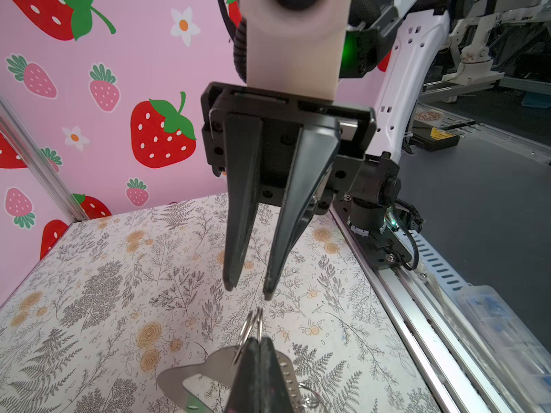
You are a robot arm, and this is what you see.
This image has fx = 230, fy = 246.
Operator: How far from the camera would you say the spot at pixel (184, 69) is? Tell me briefly.
Robot: That's 0.548 metres.
Operator: Let me know the depth of the spot at pixel (294, 309). Tell me briefly.
Robot: Approximately 0.363 metres.
Operator: Check if the spot at pixel (210, 194) is closer to camera than the spot at pixel (384, 310). Reply YES or NO.
Robot: NO
Operator: From the camera, how far is the spot at pixel (28, 275)? Tell me briefly.
Robot: The camera is 0.509 metres from the spot at pixel (28, 275).
Operator: State how much farther from the camera the spot at pixel (191, 107) is than the spot at pixel (324, 393). Tell me briefly.
Robot: I'd say 0.318 metres.
